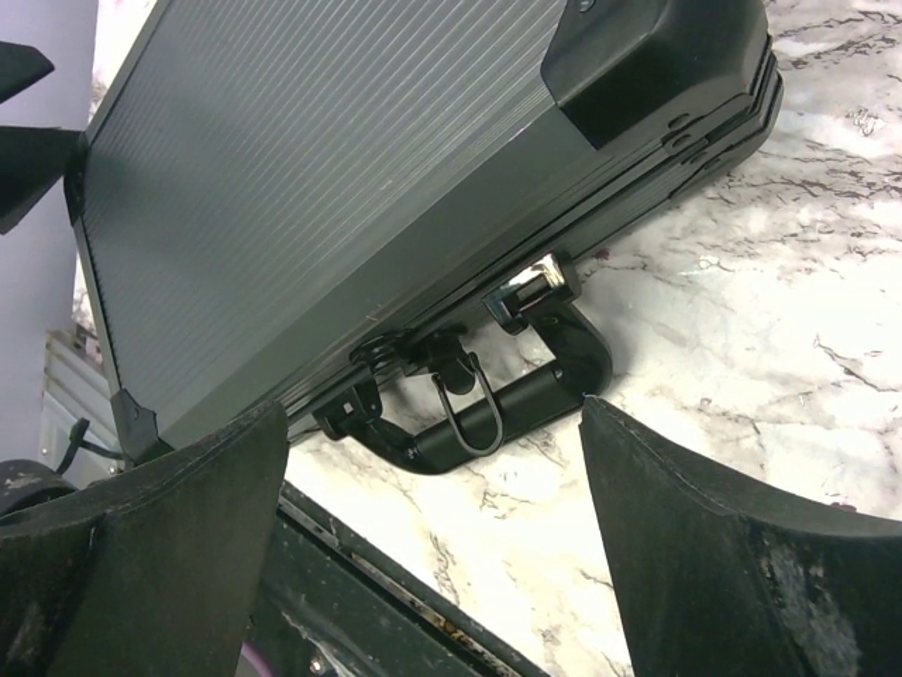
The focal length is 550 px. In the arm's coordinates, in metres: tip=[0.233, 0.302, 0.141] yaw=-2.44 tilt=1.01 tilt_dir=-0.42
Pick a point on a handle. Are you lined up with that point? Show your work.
Handle: at (486, 412)
Going straight down, the gripper lands at: (584, 385)
Error right in the picture ≈ -0.048 m
Error up in the picture ≈ -0.015 m
Picture right, in the arm's axes = (cos(yaw), sin(yaw)) = (cos(-2.44), sin(-2.44)) = (-0.764, -0.645)
Picture up, in the arm's axes = (-sin(yaw), cos(yaw)) = (0.645, -0.764)
Move = error right × picture right + error up × picture up = -0.048 × (-0.764, -0.645) + (-0.015) × (0.645, -0.764) = (0.027, 0.042) m
Goal = tip + move = (0.233, 0.302) + (0.027, 0.042) = (0.260, 0.344) m
Distance to move = √(0.027² + 0.042²) = 0.050 m
Lined up (within 0.02 m)? 0.050 ≥ 0.02, so no
